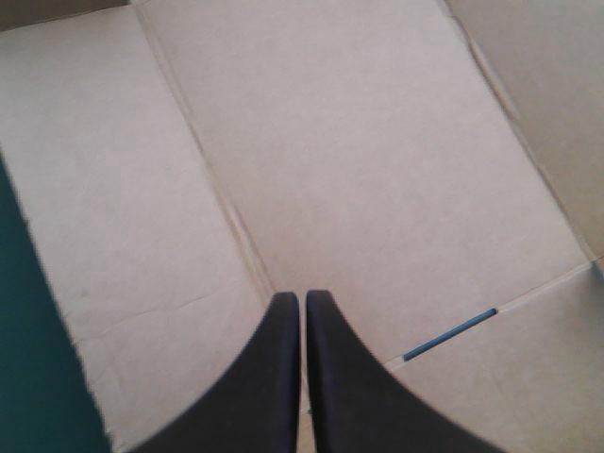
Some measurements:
### Compare the depth of pixel (89, 127) and pixel (358, 384); which is closer to the camera?
pixel (358, 384)

### Say how far pixel (219, 317) is from pixel (358, 384). (in cm) Roughly is fine. Digits only.
21

### Let me know how far beyond pixel (234, 378) pixel (221, 226) sits along the viewing direction. (in cm) Roughly is fine. Digits only.
21

### Give me the range from the camera to pixel (390, 252). (in cm) Roughly is fine. Digits only.
28

### Pixel (448, 89) is how far from pixel (390, 252)? (in cm) Roughly is fine. Digits only.
11

